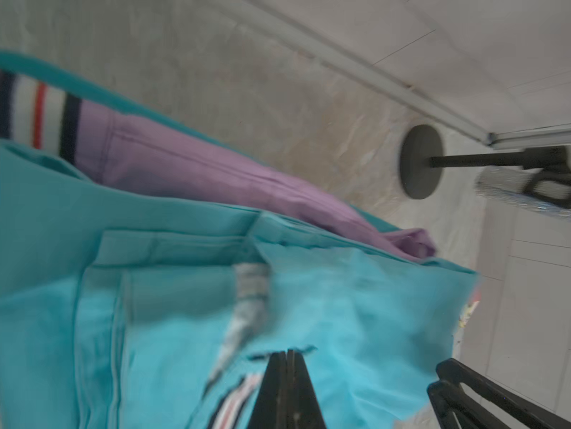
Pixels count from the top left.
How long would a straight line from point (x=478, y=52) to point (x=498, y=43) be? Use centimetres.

Roughly 1.9 cm in a straight line.

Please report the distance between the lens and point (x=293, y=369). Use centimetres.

Depth: 7.8 cm.

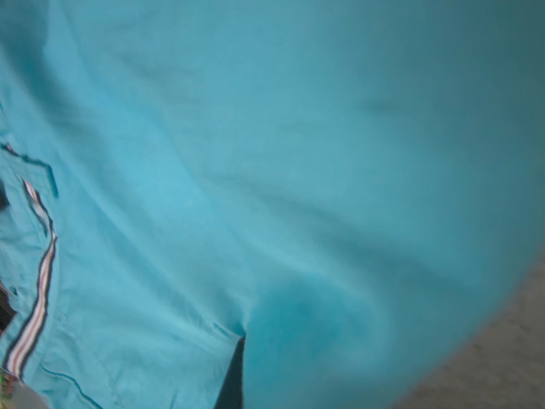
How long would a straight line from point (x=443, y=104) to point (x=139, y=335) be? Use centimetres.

Roughly 16.4 cm in a straight line.

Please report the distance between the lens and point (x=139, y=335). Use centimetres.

Depth: 12.4 cm.

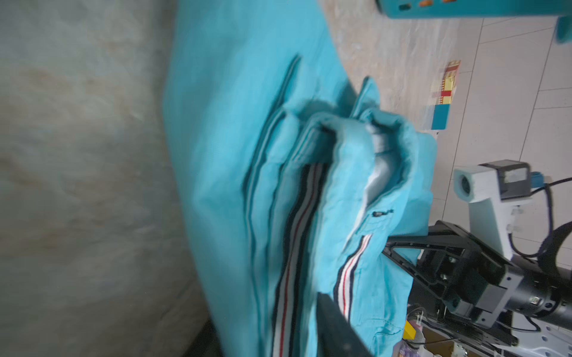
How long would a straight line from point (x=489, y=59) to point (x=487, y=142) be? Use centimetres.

Roughly 21.8 cm in a straight line.

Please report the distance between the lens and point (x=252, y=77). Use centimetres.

Depth: 5.1 cm.

